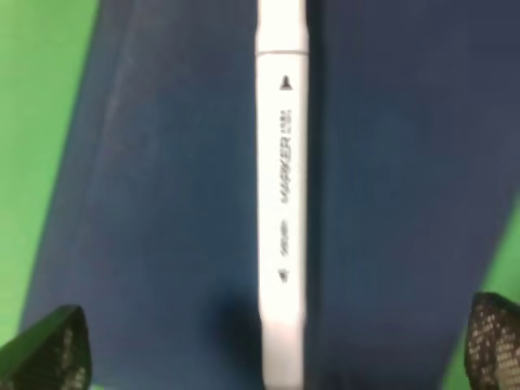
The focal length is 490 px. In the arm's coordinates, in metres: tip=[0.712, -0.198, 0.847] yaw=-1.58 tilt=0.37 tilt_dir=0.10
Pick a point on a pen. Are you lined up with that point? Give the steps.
Pen: at (283, 188)
Spot straight below the gripper: (270, 280)
Offset right in the picture ≈ 0.004 m
Offset up in the picture ≈ 0.031 m
Picture right, in the arm's axes = (cos(yaw), sin(yaw)) = (cos(-1.58), sin(-1.58)) = (-0.009, -1.000)
Picture up, in the arm's axes = (-sin(yaw), cos(yaw)) = (1.000, -0.009)
Move = offset right × picture right + offset up × picture up = 0.004 × (-0.009, -1.000) + 0.031 × (1.000, -0.009) = (0.031, -0.004) m
Goal = tip + move = (0.712, -0.198) + (0.031, -0.004) = (0.743, -0.202) m
Distance to move = √(0.031² + (-0.004)²) = 0.031 m
Lined up (within 0.02 m)? 0.031 ≥ 0.02, so no
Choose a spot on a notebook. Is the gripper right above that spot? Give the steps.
Notebook: at (399, 178)
Spot straight below the gripper: (270, 280)
Offset right in the picture ≈ 0.047 m
Offset up in the picture ≈ 0.034 m
Picture right, in the arm's axes = (cos(yaw), sin(yaw)) = (cos(-1.58), sin(-1.58)) = (-0.009, -1.000)
Picture up, in the arm's axes = (-sin(yaw), cos(yaw)) = (1.000, -0.009)
Move = offset right × picture right + offset up × picture up = 0.047 × (-0.009, -1.000) + 0.034 × (1.000, -0.009) = (0.034, -0.047) m
Goal = tip + move = (0.712, -0.198) + (0.034, -0.047) = (0.746, -0.245) m
Distance to move = √(0.034² + (-0.047)²) = 0.058 m
Lined up (within 0.02 m)? 0.058 ≥ 0.02, so no
